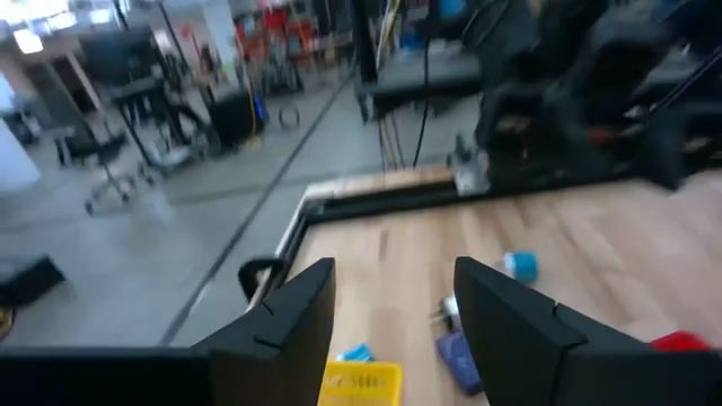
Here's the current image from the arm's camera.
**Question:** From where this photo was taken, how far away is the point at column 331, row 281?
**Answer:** 0.091 m or so.

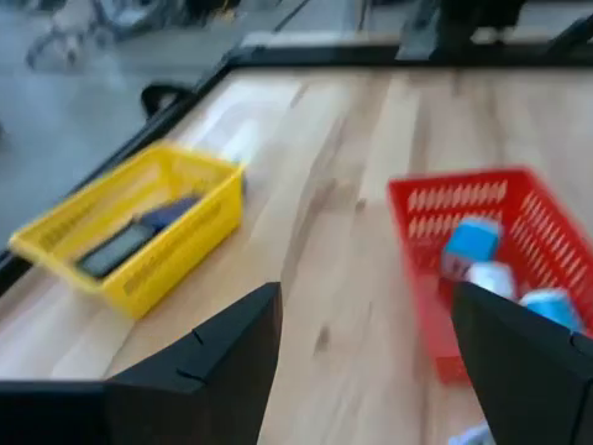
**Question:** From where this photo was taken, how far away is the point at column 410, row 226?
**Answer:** 0.305 m or so.

